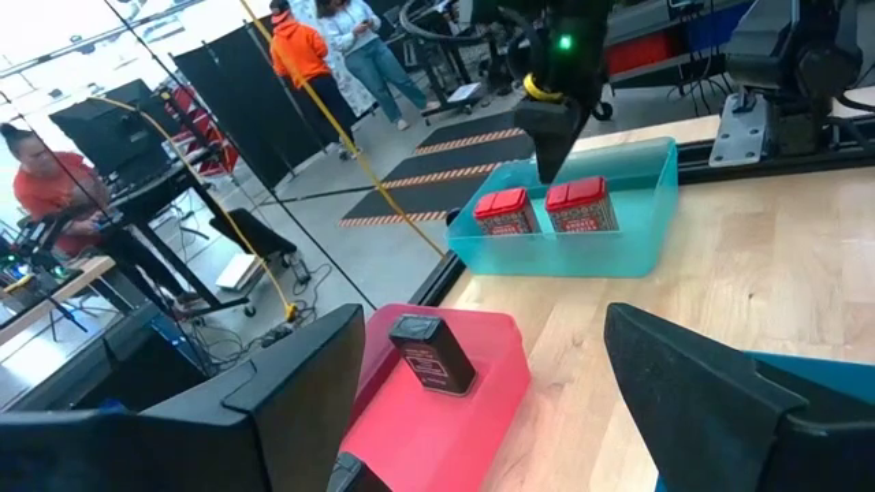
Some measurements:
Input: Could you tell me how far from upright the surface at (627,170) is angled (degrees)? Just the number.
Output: 30
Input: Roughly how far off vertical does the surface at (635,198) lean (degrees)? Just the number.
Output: 88
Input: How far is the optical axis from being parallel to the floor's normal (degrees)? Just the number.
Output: 62
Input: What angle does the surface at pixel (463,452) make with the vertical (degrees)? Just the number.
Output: 1
